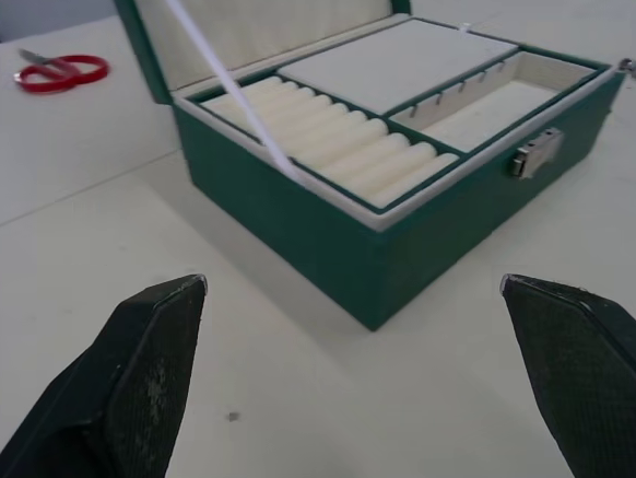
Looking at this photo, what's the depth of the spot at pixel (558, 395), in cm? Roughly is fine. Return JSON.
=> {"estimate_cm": 8}
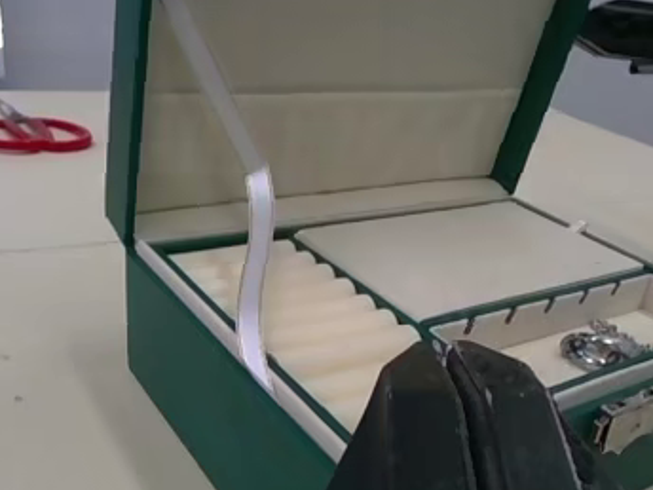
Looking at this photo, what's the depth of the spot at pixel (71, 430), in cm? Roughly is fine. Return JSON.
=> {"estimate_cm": 30}
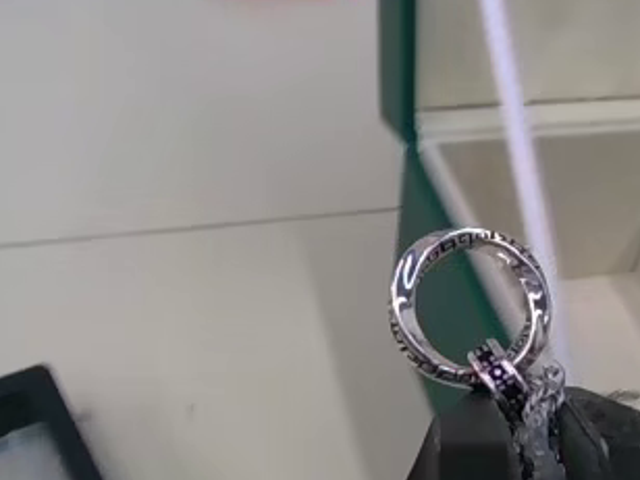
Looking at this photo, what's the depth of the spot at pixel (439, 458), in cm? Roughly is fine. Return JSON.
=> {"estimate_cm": 7}
